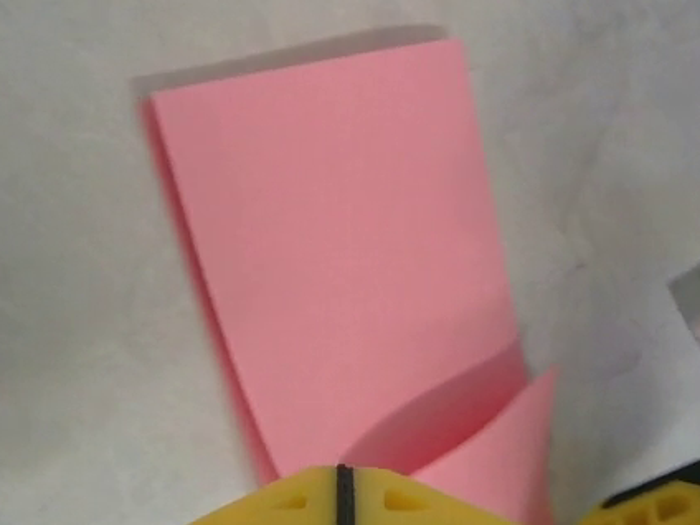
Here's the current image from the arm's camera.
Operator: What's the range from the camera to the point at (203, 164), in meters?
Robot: 0.135 m.
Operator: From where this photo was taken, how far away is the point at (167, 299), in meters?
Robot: 0.130 m.
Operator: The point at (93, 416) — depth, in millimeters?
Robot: 120 mm.
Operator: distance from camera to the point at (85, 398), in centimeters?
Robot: 11.9 cm.
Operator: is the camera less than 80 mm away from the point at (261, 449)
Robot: No.
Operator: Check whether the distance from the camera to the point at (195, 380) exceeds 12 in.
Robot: No.
